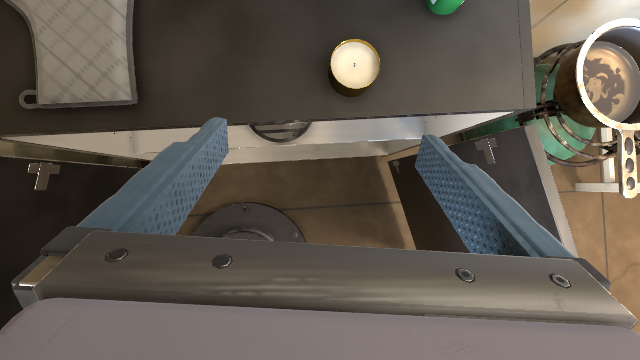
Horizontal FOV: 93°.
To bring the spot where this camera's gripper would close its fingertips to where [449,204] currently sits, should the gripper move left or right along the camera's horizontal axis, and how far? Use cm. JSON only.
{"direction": "right", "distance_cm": 6.5}

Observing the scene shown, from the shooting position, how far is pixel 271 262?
2.86 inches

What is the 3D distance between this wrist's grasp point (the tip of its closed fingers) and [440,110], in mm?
290

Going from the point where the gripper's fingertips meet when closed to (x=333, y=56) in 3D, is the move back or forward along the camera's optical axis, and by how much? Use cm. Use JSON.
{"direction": "forward", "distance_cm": 18.5}

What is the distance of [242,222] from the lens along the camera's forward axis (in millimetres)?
1182

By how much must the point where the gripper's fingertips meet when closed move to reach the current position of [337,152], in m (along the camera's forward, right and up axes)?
(0.943, 0.063, 0.079)

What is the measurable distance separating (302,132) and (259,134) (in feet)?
0.351

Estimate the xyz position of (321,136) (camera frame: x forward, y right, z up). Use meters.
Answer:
(0.786, 0.004, 0.112)

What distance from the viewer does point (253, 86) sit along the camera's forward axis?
0.420 m

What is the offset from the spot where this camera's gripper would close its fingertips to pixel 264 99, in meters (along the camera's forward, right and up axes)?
(0.214, -0.079, 0.086)

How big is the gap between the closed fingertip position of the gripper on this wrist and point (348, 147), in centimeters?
95.6

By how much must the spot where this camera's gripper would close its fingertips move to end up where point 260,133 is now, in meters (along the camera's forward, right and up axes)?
(0.553, -0.151, 0.091)

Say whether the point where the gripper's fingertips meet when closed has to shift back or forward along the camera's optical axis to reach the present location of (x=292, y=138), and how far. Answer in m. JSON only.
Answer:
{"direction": "forward", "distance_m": 0.557}

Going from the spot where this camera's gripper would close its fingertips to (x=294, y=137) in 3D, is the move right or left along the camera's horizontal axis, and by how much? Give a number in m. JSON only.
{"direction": "left", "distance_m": 0.067}

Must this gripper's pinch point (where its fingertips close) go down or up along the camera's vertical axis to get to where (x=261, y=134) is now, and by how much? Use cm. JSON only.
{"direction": "up", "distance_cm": 8.8}

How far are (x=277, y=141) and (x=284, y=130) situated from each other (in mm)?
33

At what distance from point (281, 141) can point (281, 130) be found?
0.090 feet

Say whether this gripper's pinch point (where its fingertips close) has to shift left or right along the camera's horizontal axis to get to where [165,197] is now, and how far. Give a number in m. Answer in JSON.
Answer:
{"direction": "left", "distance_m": 0.062}

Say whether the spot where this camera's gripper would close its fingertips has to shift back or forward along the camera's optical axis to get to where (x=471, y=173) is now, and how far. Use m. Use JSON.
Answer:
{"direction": "back", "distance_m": 0.054}

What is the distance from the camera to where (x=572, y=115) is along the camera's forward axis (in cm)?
76.6
